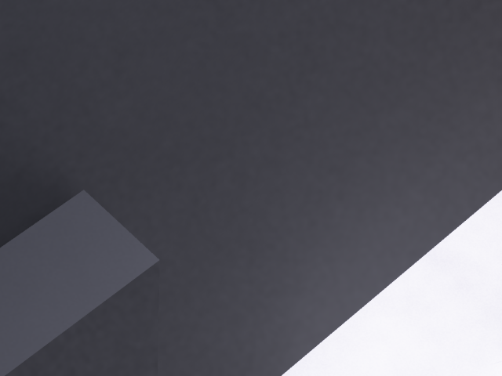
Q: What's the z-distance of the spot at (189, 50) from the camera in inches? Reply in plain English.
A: In camera coordinates, the spot at (189, 50) has a depth of 12.1 inches.
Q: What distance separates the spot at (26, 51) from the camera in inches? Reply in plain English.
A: The range from the camera to the spot at (26, 51) is 10.4 inches.
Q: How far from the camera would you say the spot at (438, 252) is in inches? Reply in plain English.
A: The image puts the spot at (438, 252) at a depth of 25.4 inches.
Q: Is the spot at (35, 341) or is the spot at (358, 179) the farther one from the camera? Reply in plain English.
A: Of the spot at (35, 341) and the spot at (358, 179), the more distant from the viewpoint is the spot at (358, 179).
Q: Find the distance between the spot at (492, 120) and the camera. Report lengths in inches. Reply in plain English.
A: The z-distance from the camera to the spot at (492, 120) is 19.4 inches.
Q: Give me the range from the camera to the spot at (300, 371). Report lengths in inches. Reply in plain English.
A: The estimated depth of the spot at (300, 371) from the camera is 23.8 inches.
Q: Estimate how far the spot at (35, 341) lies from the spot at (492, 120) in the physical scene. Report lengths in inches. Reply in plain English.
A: The spot at (35, 341) lies at a distance from the spot at (492, 120) of about 9.9 inches.
